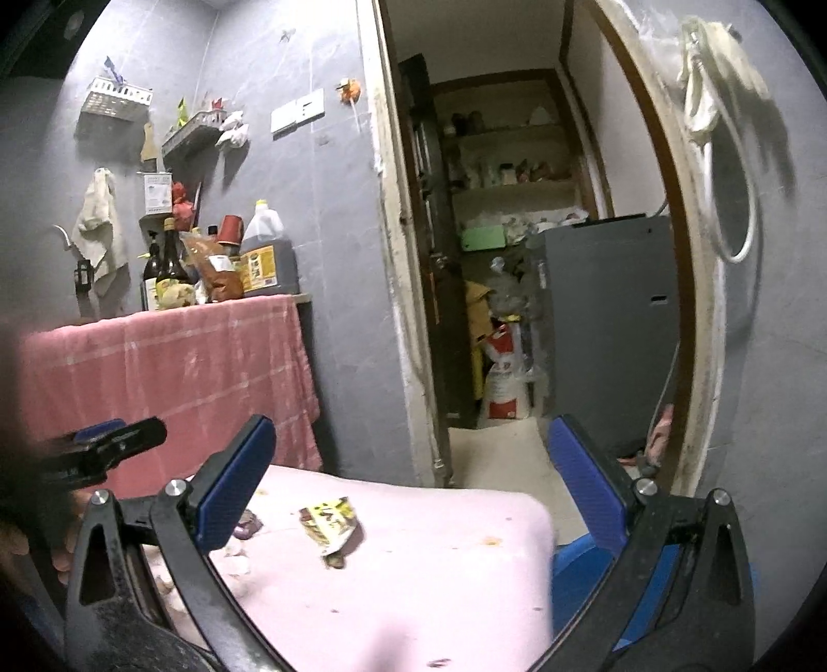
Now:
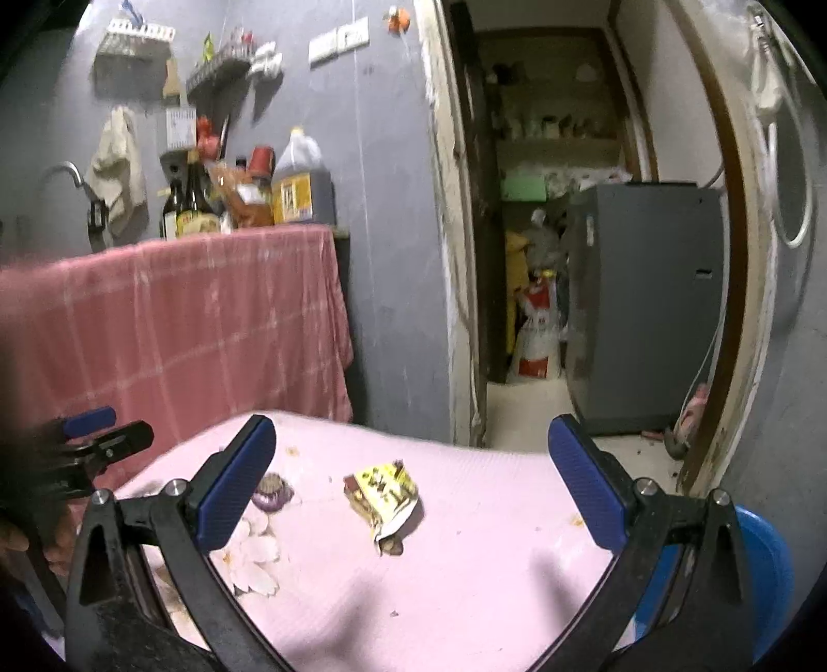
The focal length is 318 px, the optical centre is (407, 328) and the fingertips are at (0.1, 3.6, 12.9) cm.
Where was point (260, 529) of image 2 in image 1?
[235, 551]
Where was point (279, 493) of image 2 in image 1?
[250, 524]
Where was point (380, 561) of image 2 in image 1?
[326, 572]
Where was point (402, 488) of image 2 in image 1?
[344, 516]
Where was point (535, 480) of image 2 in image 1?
[457, 510]
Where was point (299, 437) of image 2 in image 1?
[268, 481]
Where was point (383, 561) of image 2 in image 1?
[329, 572]
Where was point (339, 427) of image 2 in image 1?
[303, 472]
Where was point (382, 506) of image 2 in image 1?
[329, 531]
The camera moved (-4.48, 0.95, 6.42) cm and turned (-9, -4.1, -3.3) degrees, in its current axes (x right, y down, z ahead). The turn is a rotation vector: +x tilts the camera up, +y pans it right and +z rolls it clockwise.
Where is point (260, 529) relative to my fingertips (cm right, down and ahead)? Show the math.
In image 1: (235, 551)
Lens distortion: too large to triangulate
Depth ~ 20.0 cm
Right of the camera ~ -11.9 cm
Down from the camera ~ 16.4 cm
From the fingertips = (right, down, depth) - fingertips = (-11.9, 16.4, 20.0) - (0.1, 3.6, 12.9) = (-12.0, 12.8, 7.1) cm
Is that point where the fingertips would close? no
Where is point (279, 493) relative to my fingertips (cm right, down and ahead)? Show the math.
In image 1: (250, 524)
Lens distortion: too large to triangulate
Depth ~ 23.2 cm
Right of the camera ~ -11.0 cm
Down from the camera ~ 14.3 cm
From the fingertips = (right, down, depth) - fingertips = (-11.0, 14.3, 23.2) - (0.1, 3.6, 12.9) = (-11.1, 10.7, 10.3) cm
Is that point where the fingertips would close? no
